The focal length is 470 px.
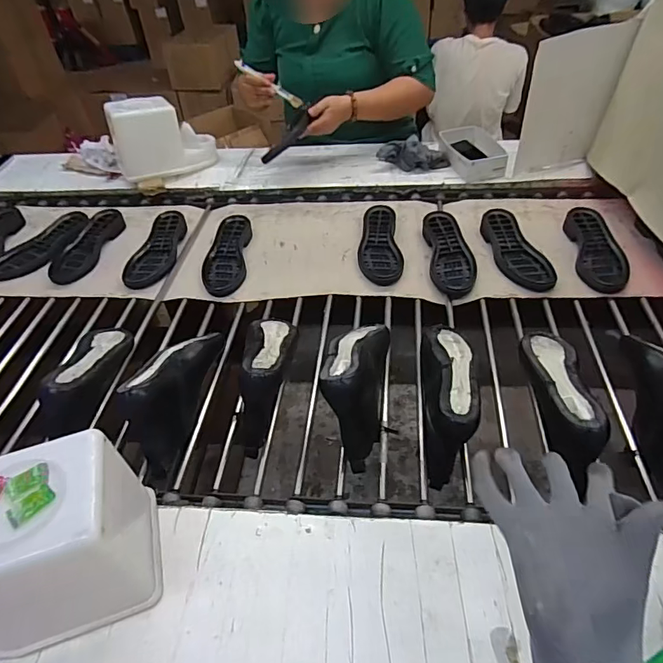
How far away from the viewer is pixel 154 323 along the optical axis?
2.937 ft

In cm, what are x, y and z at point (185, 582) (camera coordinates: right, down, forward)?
(-16.3, 28.0, 52.6)

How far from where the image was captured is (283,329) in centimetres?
77.6

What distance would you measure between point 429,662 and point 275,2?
1.473 meters

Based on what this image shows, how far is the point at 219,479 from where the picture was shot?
0.655 meters

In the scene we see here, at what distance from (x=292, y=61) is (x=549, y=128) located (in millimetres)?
700

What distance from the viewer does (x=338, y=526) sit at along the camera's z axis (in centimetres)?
56.0

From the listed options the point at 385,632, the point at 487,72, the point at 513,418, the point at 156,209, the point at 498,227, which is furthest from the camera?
the point at 487,72

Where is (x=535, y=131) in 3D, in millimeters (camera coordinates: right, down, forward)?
(478, -469, 1103)

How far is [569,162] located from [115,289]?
1105 mm

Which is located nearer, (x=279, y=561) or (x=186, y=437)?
(x=279, y=561)

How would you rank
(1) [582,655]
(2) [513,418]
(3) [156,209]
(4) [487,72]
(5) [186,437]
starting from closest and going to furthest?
(1) [582,655] < (5) [186,437] < (2) [513,418] < (3) [156,209] < (4) [487,72]

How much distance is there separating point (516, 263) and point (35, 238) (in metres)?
1.084

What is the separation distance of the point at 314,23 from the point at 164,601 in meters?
1.339

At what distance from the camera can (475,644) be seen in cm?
46.9

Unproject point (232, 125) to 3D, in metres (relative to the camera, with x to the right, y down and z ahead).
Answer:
(-0.546, -1.139, 2.602)

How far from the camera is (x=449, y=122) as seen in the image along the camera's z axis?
7.285 ft

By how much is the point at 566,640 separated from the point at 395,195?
102.3 centimetres

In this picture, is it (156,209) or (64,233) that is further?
(156,209)

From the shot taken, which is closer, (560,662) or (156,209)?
(560,662)

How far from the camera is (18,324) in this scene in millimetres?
928

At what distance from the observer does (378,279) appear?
0.929m

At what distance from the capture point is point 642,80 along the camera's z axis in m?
0.984
